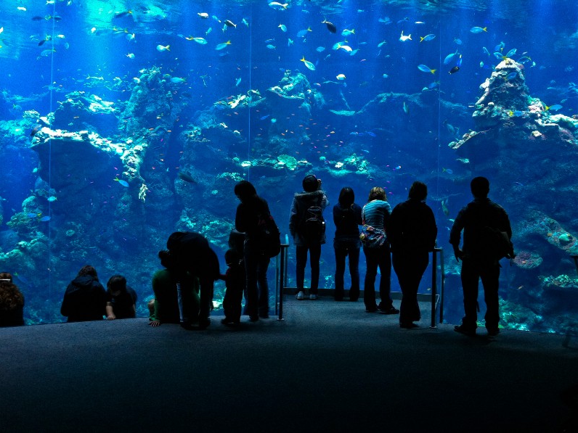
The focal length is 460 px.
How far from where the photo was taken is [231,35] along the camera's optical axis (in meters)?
32.7

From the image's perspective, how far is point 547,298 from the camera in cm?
1930

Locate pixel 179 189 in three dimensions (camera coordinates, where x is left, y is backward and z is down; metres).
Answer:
(6.17, -25.95, -1.52)

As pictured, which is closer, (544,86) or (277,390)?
(277,390)

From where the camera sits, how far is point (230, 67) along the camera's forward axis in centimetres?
3247

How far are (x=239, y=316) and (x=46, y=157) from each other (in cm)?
2082

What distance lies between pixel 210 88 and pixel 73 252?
15.3 metres

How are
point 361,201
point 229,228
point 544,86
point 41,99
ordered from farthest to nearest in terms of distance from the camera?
1. point 41,99
2. point 544,86
3. point 361,201
4. point 229,228

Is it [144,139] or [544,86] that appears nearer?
[144,139]

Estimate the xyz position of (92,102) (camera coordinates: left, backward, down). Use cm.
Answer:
(1280, -2998, -743)

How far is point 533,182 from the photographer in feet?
74.0

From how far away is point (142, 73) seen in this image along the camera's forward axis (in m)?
27.5

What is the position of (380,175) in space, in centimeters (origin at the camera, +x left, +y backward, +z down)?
(-543, -2744, -247)

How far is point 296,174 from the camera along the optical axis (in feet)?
81.0

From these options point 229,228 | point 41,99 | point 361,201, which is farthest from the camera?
point 41,99

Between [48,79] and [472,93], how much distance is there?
3899 centimetres

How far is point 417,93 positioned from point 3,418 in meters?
29.7

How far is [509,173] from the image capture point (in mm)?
23141

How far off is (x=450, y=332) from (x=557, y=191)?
19.9 m

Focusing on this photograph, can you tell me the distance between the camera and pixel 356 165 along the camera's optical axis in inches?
1036

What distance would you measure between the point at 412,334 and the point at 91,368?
3.31 meters

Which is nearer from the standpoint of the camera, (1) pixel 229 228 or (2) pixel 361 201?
(1) pixel 229 228

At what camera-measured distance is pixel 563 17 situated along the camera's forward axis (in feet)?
103
